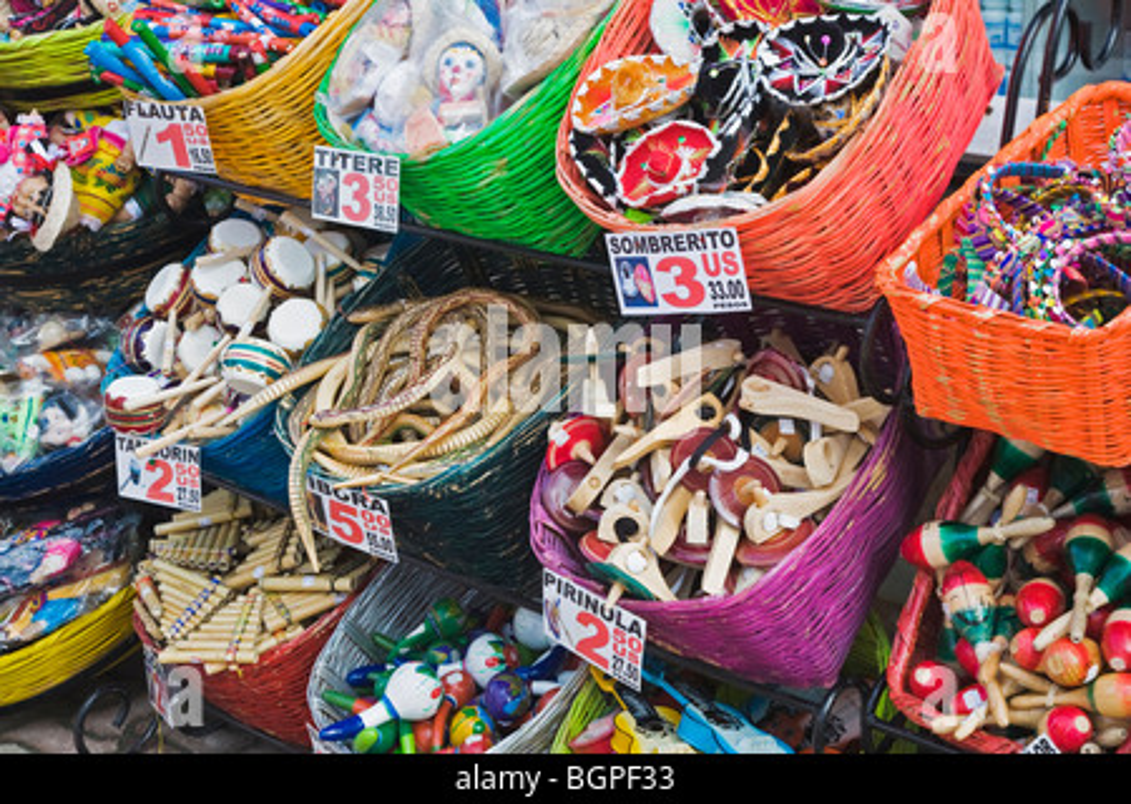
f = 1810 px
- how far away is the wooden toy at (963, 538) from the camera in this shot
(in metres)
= 1.84
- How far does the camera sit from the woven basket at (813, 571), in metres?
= 1.84
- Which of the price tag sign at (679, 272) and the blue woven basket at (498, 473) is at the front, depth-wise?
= price tag sign
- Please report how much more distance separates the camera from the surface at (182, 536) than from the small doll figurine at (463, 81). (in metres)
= 0.58
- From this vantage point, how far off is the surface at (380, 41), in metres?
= 2.15
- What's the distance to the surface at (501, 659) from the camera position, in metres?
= 2.29
